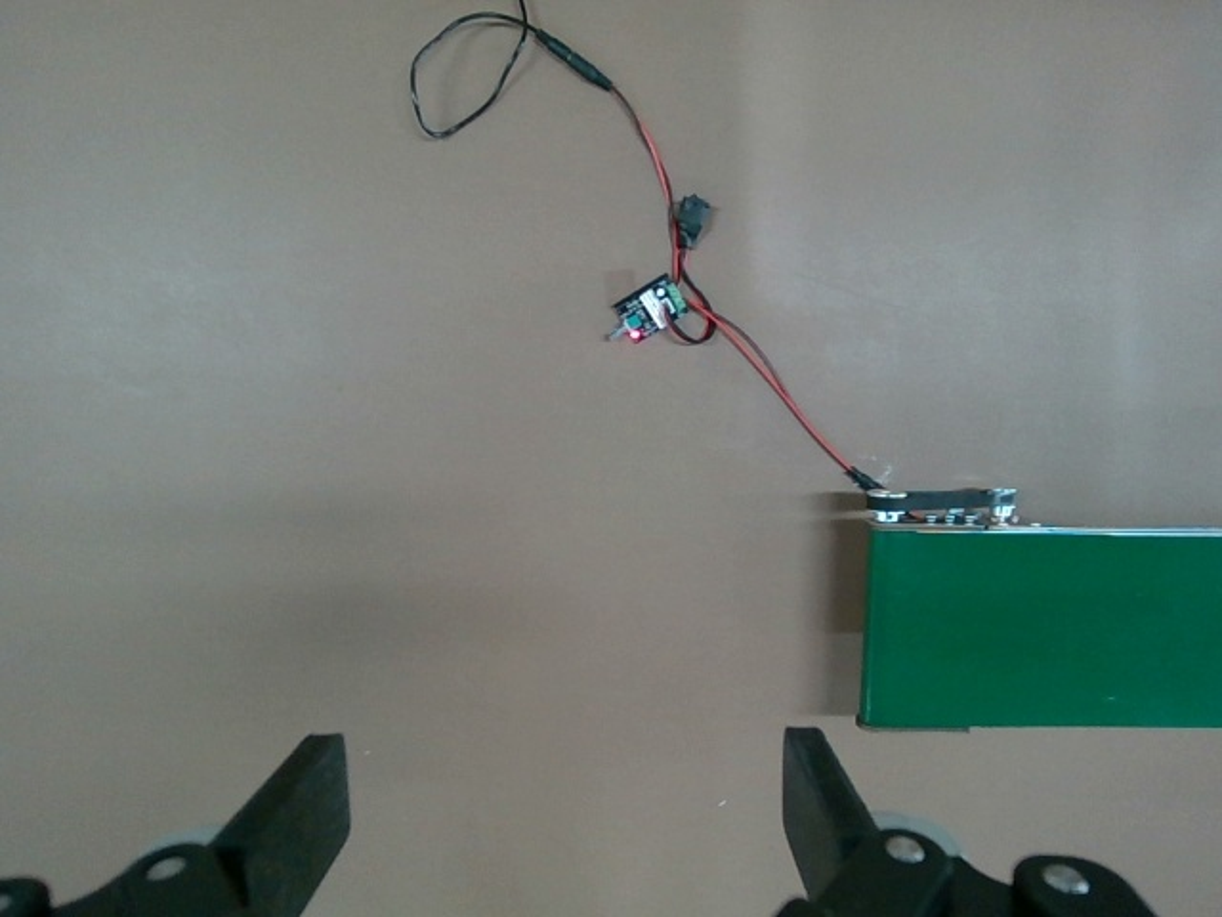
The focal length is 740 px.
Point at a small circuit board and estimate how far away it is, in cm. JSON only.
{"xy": [655, 304], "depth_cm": 57.3}
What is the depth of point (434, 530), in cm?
60.3
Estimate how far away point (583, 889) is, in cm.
64.0
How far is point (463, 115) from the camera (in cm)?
56.6
